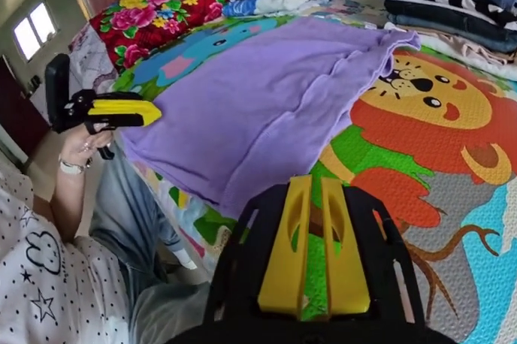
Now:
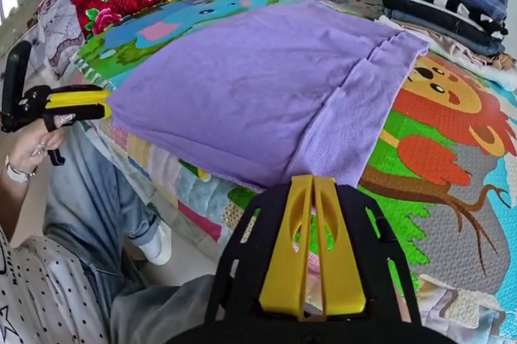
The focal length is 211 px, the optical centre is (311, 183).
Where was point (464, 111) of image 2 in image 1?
[461, 128]
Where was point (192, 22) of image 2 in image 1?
[205, 55]
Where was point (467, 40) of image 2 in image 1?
[480, 38]
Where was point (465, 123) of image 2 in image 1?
[458, 144]
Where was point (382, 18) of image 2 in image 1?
[388, 25]
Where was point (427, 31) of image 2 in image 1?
[436, 33]
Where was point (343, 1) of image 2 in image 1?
[355, 11]
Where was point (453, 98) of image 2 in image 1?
[451, 112]
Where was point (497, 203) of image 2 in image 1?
[476, 250]
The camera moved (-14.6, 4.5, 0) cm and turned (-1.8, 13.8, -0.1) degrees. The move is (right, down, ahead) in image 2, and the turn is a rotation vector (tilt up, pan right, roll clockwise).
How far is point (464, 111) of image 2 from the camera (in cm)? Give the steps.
Same point in image 1: (461, 128)
Lens distortion: too large to triangulate
Estimated depth: about 38.8 cm
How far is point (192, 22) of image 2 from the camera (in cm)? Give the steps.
Same point in image 1: (205, 55)
Lens distortion: too large to triangulate
Estimated depth: about 52.8 cm
